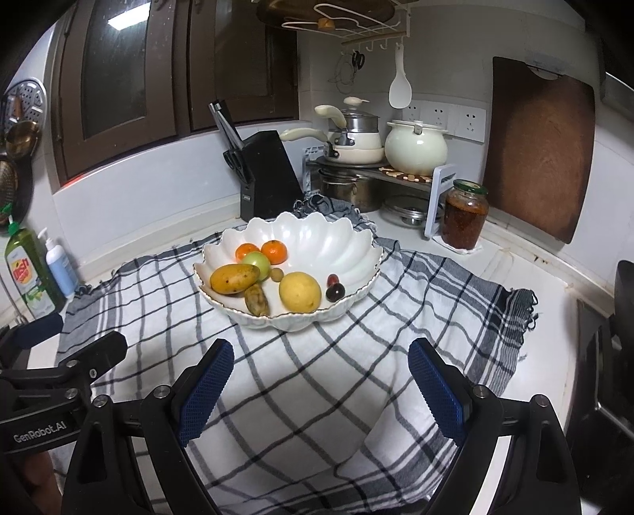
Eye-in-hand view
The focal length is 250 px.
Q1. Between the round yellow fruit near (299, 291) and the green fruit near (256, 262), how far is it?
A1. 0.107 m

Q2. Which one is farther, camera-wise: the knife block or the small brownish fruit near (256, 300)?
A2. the knife block

Q3. What does the mango measure across?
A3. 0.044 m

Q4. Please tell me the depth of the counter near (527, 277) as seen from the camera.
A4. 0.402 m

Q5. As seen in the photo, which lies farther from the camera: the jar or the green fruit near (256, 262)?
A5. the jar

Q6. The jar near (464, 216) to the counter, how far?
A6. 0.210 m

